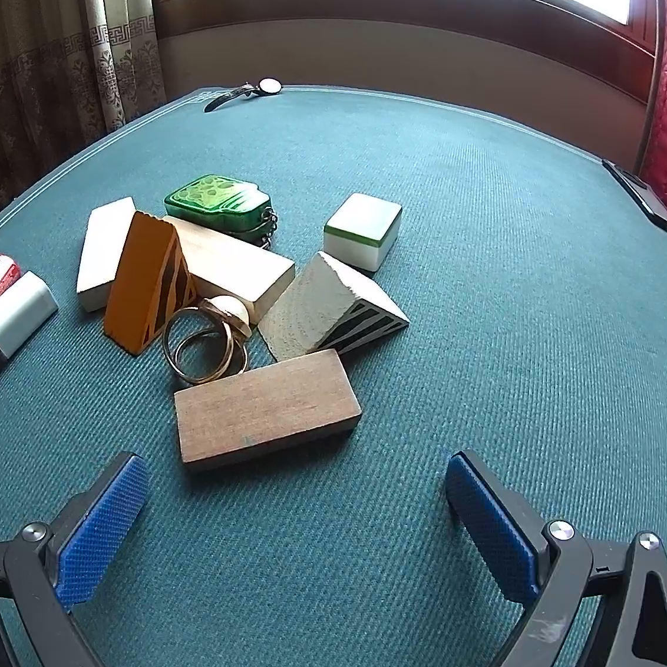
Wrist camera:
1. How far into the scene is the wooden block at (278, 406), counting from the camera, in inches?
Somewhere near 4.6 in.
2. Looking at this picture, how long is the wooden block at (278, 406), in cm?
5.9 cm or so.
